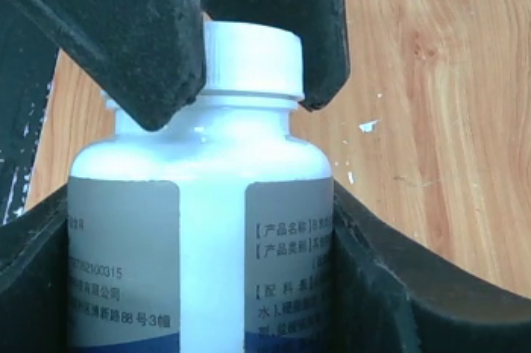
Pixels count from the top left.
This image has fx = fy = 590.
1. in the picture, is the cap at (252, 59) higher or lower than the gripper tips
Higher
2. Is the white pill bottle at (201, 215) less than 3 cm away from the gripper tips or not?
No
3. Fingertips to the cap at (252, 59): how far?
2.3 in
